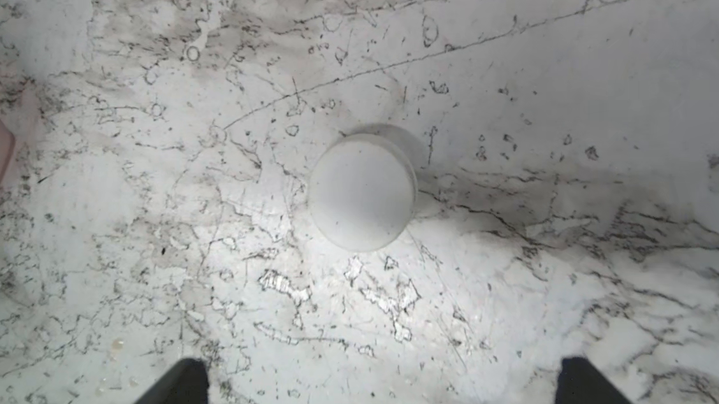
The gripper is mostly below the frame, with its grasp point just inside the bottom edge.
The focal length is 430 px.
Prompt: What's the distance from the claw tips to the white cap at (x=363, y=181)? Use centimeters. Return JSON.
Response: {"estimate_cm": 6.7}

